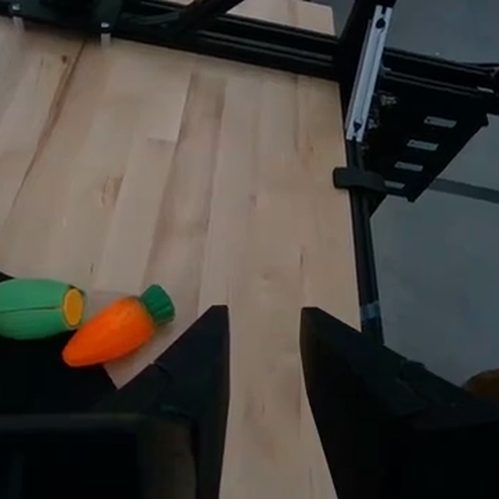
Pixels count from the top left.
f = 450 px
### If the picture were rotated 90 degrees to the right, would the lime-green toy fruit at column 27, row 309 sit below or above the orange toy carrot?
above

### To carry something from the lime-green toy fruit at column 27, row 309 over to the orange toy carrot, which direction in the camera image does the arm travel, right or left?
right

